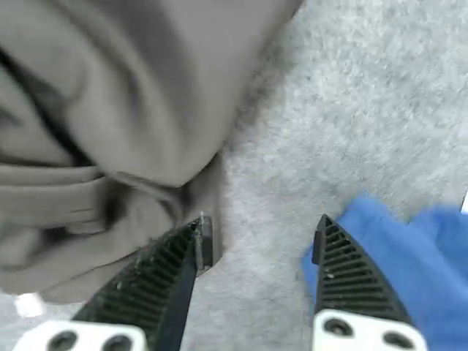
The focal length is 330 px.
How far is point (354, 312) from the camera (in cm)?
8.2
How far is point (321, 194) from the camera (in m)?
0.190
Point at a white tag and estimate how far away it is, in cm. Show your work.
Location: (30, 305)
Endpoints: (16, 307), (43, 303)
Apparent span = √((43 − 16)² + (307 − 303)²) = 27 px
Actual span ≈ 1.5 cm
Depth = focal length × actual span ÷ apparent span = 330 × 1.5 ÷ 27 = 18.3 cm
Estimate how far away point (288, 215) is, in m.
0.190
